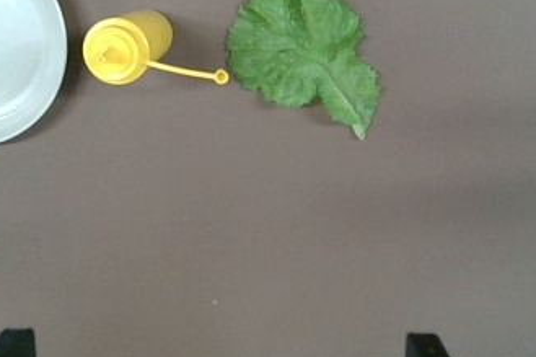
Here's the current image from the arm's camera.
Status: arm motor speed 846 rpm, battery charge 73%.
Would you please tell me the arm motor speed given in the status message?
The arm motor speed is 846 rpm.

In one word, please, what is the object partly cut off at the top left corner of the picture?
Plate

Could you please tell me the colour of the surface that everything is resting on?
Greyish brown

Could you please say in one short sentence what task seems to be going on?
A gripper seems to be positioned over a tabletop, perhaps to pick up or arrange the items on it.

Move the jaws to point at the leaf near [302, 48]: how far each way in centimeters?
right 4.6, up 7.5

